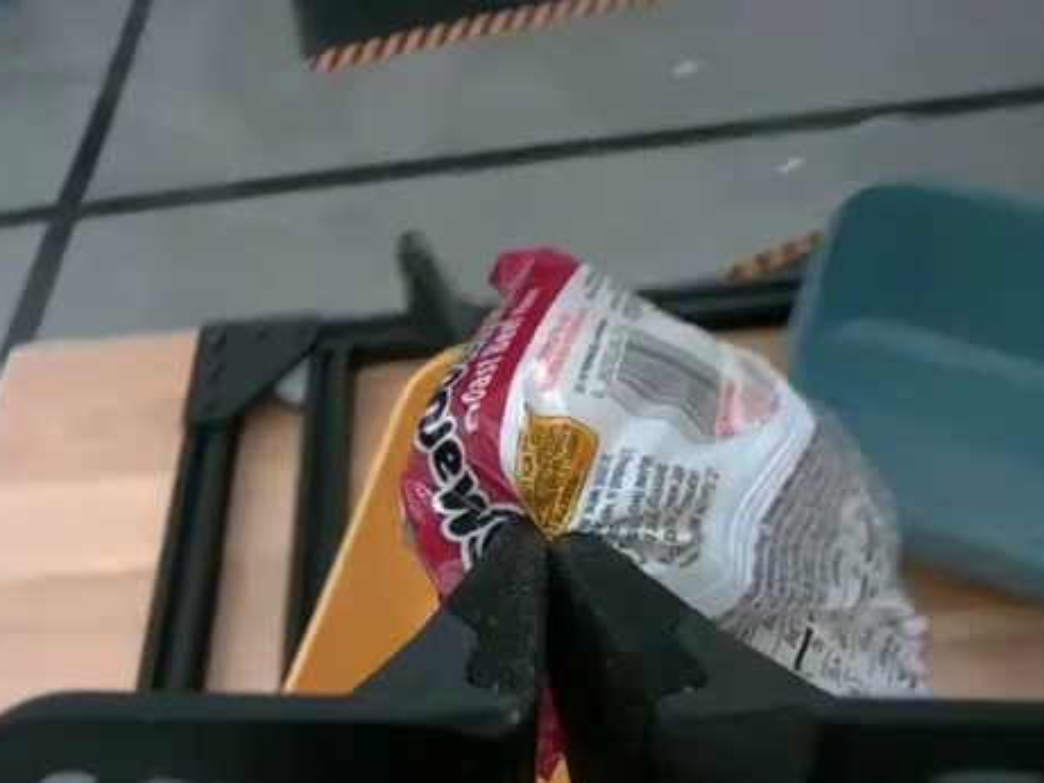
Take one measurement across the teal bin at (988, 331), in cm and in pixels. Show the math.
Real size ≈ 15.4 cm
Opposite edges: (988, 195), (988, 580)
Size in pixels = 580 - 195 = 385 px
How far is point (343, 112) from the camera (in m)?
1.981
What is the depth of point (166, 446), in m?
0.354
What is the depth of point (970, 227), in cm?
30.2
